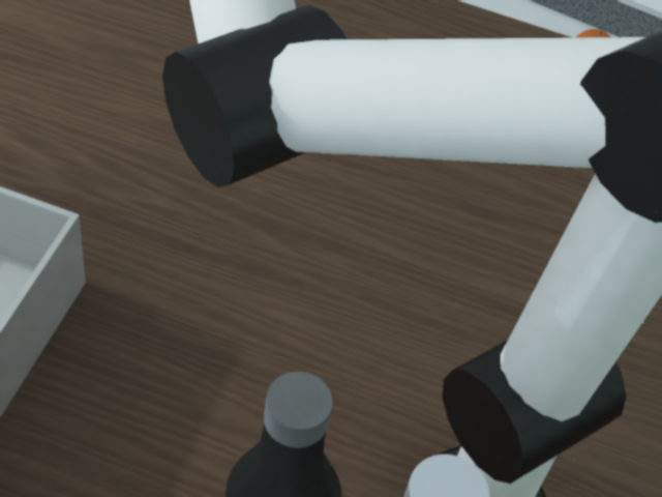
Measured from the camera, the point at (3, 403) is 75.9cm away.
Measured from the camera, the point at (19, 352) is 75.6cm away.
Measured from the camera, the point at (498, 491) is 65.5cm away.
